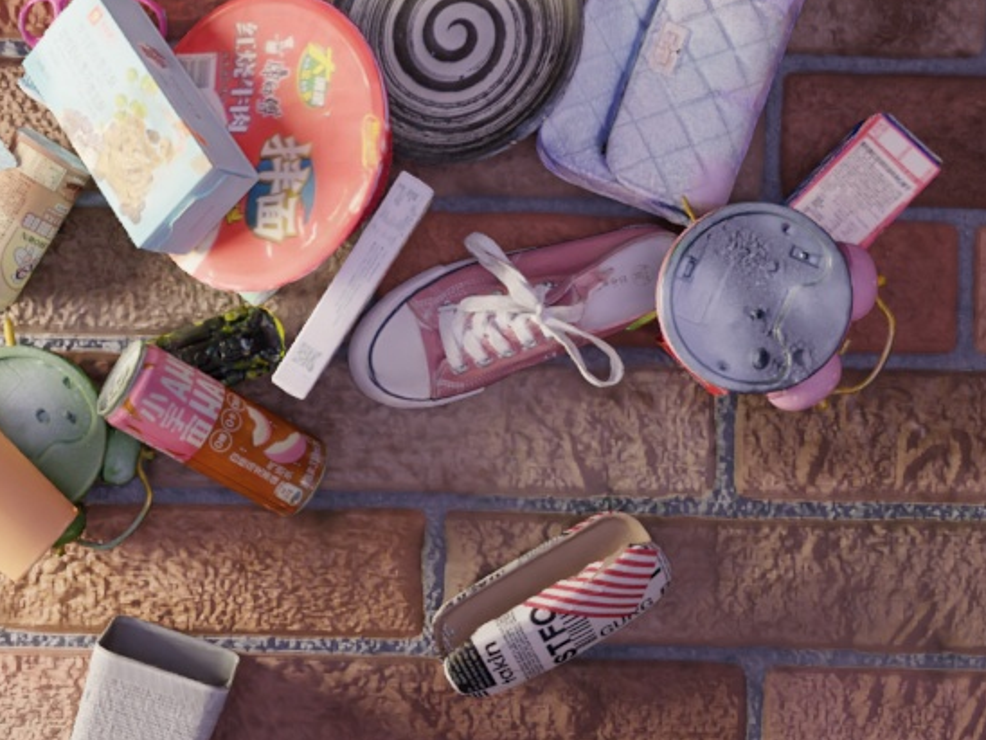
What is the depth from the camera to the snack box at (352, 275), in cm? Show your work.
Edge pixels: (419, 179), (284, 393)
True size across the line of sight ≈ 16.4 cm
Size in pixels = √((419 - 284)² + (393 - 179)²) = 253 px
Focal length ≈ 1650 px
Depth = focal length · true size / size in pixels = 1650 · 16.4 / 253 = 107.0 cm
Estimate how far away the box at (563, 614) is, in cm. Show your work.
Edge pixels: (443, 670), (658, 545)
True size across the line of sight ≈ 16.5 cm
Size in pixels = √((658 - 443)² + (670 - 545)²) = 249 px
Depth = focal length · true size / size in pixels = 1650 · 16.5 / 249 = 109.3 cm
